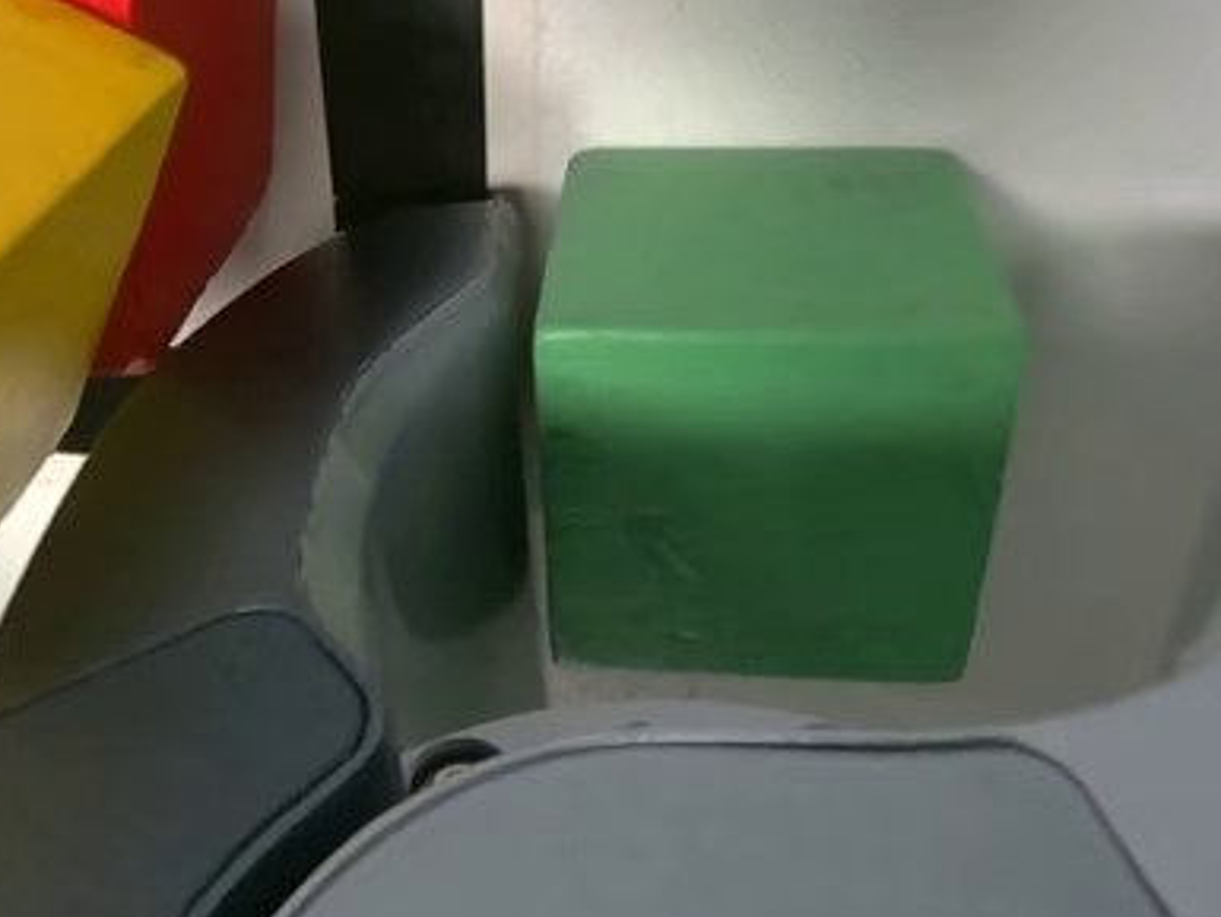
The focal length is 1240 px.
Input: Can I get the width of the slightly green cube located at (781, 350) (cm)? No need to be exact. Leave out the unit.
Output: 4
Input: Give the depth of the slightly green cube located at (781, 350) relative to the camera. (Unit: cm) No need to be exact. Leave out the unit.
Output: 10
